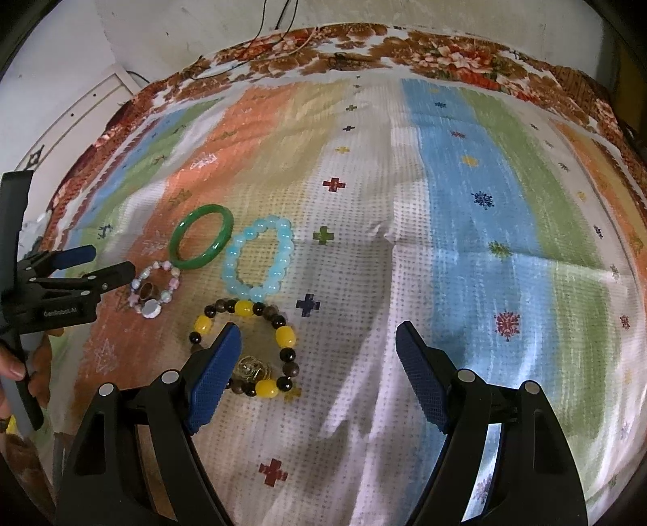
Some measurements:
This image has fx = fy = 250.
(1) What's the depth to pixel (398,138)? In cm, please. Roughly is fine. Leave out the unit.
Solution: 25
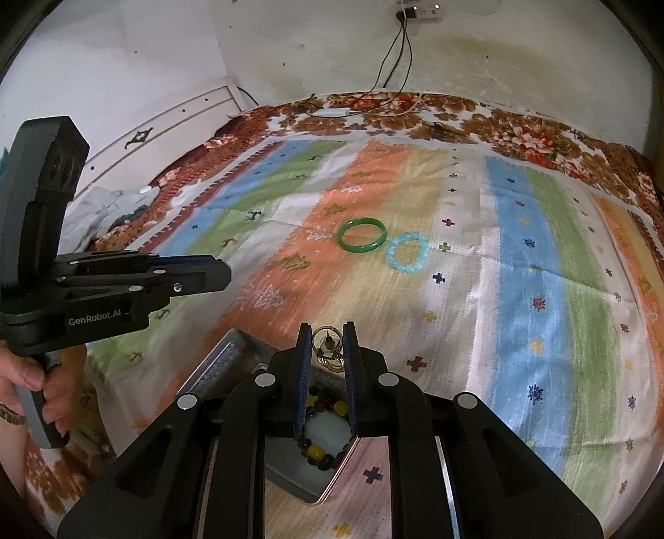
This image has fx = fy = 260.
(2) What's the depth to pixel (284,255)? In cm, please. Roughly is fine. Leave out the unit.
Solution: 37
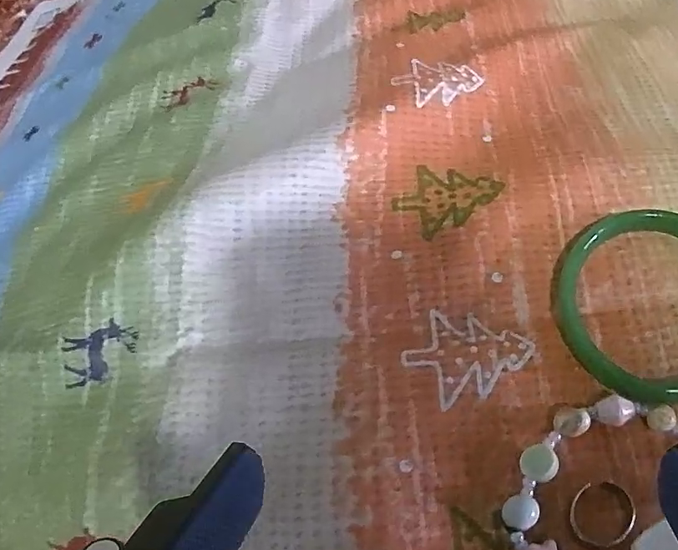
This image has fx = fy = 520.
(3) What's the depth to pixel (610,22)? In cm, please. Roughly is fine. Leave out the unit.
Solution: 24
